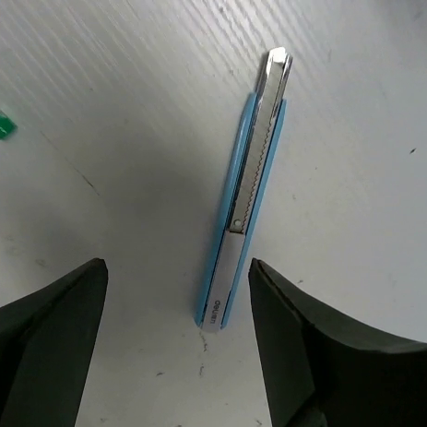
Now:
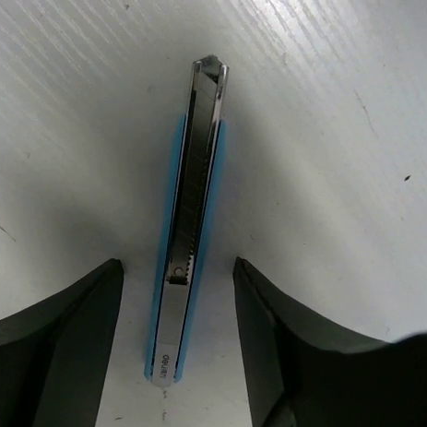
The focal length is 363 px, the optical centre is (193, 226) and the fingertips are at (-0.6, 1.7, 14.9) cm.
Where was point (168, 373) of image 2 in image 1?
[217, 318]
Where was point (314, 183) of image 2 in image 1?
[344, 153]
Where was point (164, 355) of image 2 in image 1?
[216, 301]
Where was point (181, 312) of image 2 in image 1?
[235, 259]
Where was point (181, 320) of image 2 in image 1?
[234, 267]
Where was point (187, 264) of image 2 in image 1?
[245, 216]
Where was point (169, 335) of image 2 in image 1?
[222, 281]
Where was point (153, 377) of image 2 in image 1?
[204, 323]
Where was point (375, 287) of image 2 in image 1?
[386, 242]
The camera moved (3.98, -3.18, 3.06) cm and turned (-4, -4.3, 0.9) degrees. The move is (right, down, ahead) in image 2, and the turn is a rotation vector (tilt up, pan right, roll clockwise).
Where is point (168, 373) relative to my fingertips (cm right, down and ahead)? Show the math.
Same point in image 1: (217, 318)
Lens distortion: small
With the camera's turn undone = (217, 318) rotated by (4, 4.3, -0.9) degrees = (245, 291)
Parallax in y = 291 - 373 = -82 px
Pixels from centre = 291 - 226 = 65 px
Depth = (focal length * move down - pixels from centre * move ahead) / parallax = (363 * (-3.18) - 65 * 3.06) / (-82) = (-1154.34 - 198.9) / (-82) = -1353.24 / (-82) = 16.5 cm
Right of the camera = (x - centre x) * depth / focal length = (168 - 193) * 16.5 / 363 = -1.1 cm
Down from the camera = (y - centre y) * depth / focal length = (373 - 226) * 16.5 / 363 = 6.7 cm
From the fingertips = (right, down, depth) - fingertips = (-1.1, 6.7, 16.5) - (-0.6, 1.7, 14.9) = (-0.5, 5.0, 1.6) cm
Is that point where the fingertips would close? no
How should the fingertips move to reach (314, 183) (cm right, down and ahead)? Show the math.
Same point in image 1: (344, 153)
Lens distortion: small
With the camera's turn undone = (344, 153) rotated by (4, 4.3, -0.9) degrees = (379, 120)
Parallax in x = 379 - 314 = 65 px
Pixels from centre = 379 - 193 = 186 px
Depth = (focal length * move right - pixels from centre * move ahead) / parallax = (363 * 3.98 - 186 * 3.06) / 65 = (1444.74 - 569.16) / 65 = 875.58 / 65 = 13.5 cm
Right of the camera = (x - centre x) * depth / focal length = (314 - 193) * 13.5 / 363 = 4.5 cm
Down from the camera = (y - centre y) * depth / focal length = (183 - 226) * 13.5 / 363 = -1.6 cm
From the fingertips = (right, down, depth) - fingertips = (4.5, -1.6, 13.5) - (-0.6, 1.7, 14.9) = (5.1, -3.3, -1.4) cm
Is that point where the fingertips would close? no
